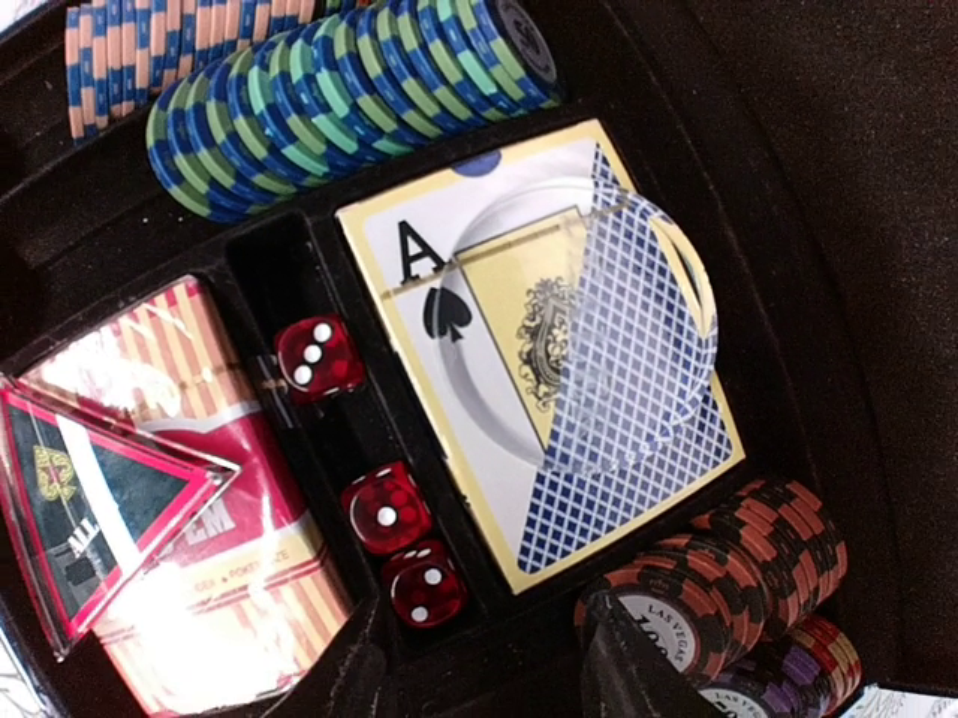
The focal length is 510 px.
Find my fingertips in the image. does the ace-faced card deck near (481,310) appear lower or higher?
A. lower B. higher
B

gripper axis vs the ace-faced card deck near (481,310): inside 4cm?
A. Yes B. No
B

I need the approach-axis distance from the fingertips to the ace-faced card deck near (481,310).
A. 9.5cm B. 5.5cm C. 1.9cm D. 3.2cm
D

